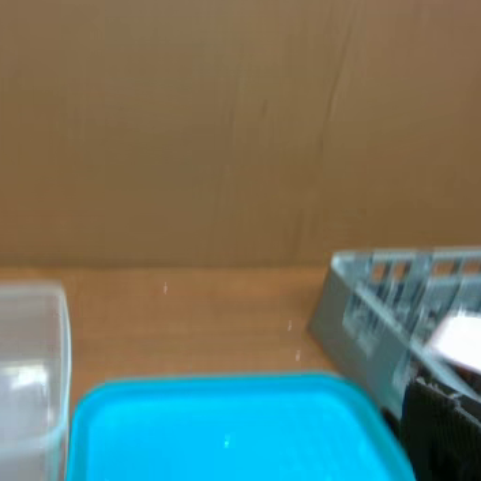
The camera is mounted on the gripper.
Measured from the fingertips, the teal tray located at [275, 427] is 390 mm away.
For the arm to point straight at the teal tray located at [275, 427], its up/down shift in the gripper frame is 294 mm down.
